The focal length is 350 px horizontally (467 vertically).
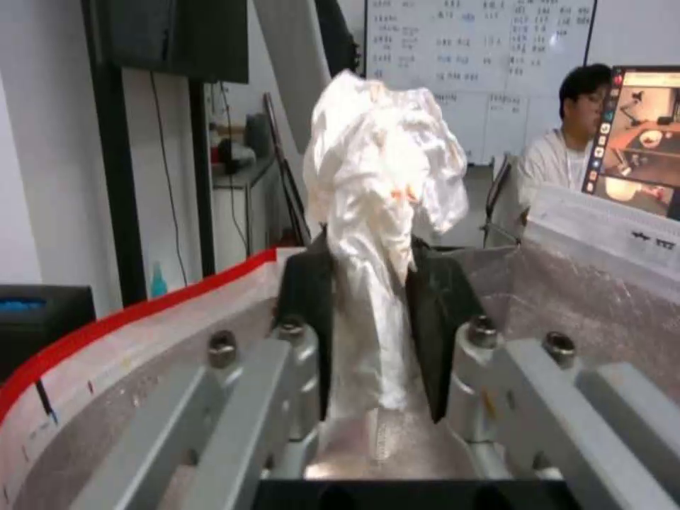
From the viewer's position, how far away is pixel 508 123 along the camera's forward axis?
8.420 feet

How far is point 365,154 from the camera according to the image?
0.363ft

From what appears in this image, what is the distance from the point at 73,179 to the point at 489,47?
100.14 inches

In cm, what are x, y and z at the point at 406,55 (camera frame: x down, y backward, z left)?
(-106.0, -242.0, -46.3)

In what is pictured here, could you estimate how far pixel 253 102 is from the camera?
103.24 inches

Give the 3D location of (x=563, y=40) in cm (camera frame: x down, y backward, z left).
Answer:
(-115.2, -243.0, -158.3)

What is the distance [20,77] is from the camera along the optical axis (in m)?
0.604

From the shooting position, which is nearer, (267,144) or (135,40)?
(135,40)

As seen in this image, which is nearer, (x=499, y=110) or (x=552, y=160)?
(x=552, y=160)

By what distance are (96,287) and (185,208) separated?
54.4 centimetres

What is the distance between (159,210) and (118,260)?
36.5 cm

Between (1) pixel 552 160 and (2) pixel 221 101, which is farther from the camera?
(2) pixel 221 101

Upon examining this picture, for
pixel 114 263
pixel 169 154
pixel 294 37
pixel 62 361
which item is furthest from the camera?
pixel 294 37

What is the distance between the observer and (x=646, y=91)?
0.958 meters

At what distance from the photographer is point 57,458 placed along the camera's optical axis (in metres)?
0.157

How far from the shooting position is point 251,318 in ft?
0.794

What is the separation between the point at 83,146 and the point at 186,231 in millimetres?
592

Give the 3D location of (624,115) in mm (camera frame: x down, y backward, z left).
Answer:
(-304, -983, -815)

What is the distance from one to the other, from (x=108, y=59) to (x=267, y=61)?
208.2 cm

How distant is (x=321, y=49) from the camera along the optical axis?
55.10 inches

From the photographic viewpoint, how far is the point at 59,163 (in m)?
0.694

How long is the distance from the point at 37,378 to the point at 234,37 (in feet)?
4.196

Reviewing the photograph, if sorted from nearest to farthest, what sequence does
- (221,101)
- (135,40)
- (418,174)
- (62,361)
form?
(418,174), (62,361), (135,40), (221,101)
